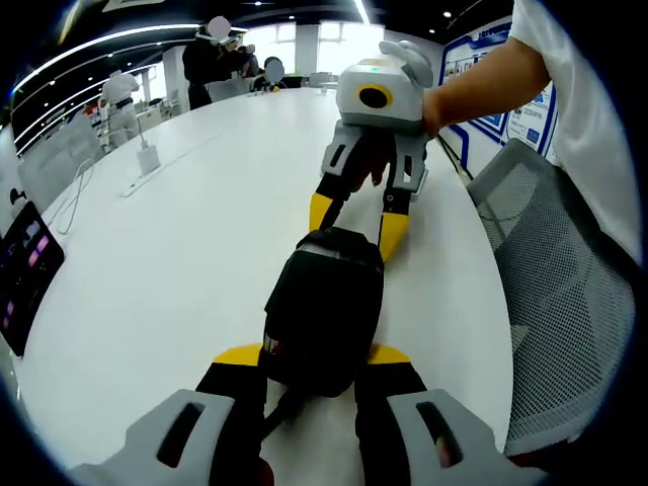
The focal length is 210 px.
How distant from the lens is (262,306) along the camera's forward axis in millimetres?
159

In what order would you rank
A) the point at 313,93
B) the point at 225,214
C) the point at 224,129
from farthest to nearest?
1. the point at 313,93
2. the point at 224,129
3. the point at 225,214

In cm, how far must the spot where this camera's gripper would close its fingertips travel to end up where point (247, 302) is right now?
7.6

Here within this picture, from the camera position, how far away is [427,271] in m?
0.191

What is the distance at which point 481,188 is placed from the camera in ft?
1.010

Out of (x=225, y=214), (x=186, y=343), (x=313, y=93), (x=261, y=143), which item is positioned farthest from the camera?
(x=313, y=93)

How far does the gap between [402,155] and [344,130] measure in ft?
0.195

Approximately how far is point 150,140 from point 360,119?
755 mm

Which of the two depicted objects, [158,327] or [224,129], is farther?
[224,129]

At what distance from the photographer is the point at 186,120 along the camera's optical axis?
25.22 inches

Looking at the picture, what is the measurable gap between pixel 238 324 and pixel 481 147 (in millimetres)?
2915

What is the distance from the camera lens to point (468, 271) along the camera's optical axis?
19.2cm

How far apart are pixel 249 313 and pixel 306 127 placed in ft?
1.627

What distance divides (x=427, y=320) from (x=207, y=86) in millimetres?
1564

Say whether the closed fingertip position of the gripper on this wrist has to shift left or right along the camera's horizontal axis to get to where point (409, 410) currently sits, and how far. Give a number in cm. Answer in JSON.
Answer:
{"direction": "right", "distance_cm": 2.6}

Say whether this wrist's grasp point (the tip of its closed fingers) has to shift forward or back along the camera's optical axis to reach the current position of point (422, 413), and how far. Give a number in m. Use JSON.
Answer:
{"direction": "back", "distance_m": 0.066}

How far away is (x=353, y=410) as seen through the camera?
10.7cm

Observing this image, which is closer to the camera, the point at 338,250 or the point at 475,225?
the point at 338,250

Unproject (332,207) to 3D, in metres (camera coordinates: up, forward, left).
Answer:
(0.035, 0.192, -0.013)

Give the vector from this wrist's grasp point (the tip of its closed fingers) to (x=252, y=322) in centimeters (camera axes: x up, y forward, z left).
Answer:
(0.1, 3.3, 5.3)

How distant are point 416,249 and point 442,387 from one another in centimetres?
14.1

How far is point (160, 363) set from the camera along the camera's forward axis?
4.38 inches

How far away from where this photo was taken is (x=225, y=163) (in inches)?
12.95

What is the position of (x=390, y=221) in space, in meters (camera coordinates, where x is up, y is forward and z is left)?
(0.021, 0.171, -0.060)

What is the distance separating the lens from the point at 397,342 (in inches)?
5.59

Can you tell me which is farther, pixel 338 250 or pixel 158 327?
pixel 158 327

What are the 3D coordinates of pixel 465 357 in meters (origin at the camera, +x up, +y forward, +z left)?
(-0.093, 0.128, -0.121)
